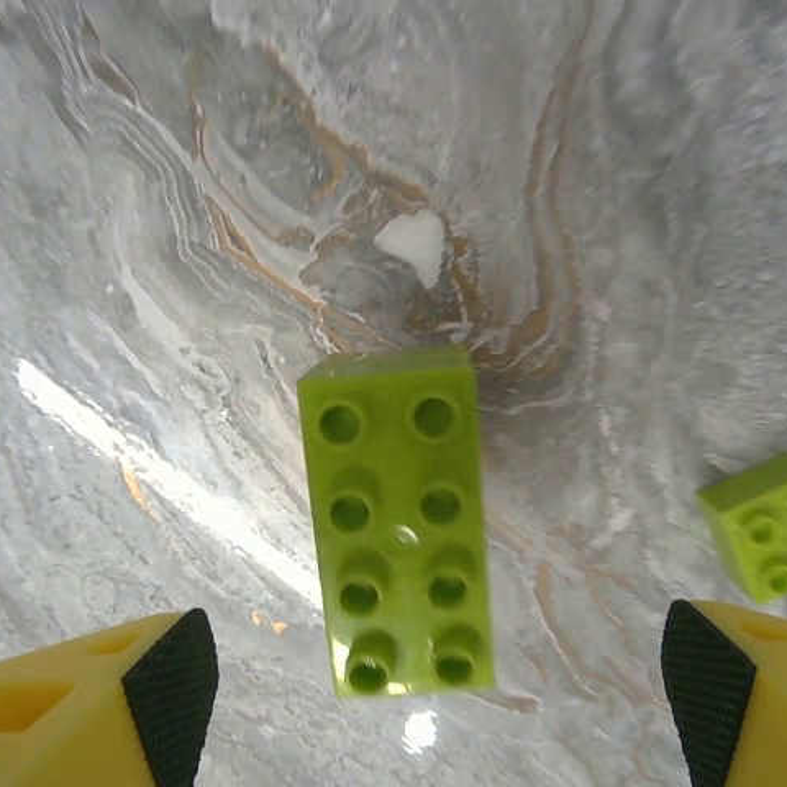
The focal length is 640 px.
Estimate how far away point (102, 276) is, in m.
0.184
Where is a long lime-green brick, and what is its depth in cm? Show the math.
Position in the image: (395, 520)
Edge pixels: (313, 530), (483, 518)
Size in pixels = sqrt((483 - 313)^2 + (530 - 518)^2) = 170 px
Actual size ≈ 3.1 cm
Distance = focal length * actual size / size in pixels = 640 * 3.1 / 170 = 11.7 cm
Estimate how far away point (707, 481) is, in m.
0.197
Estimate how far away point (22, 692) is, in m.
0.070
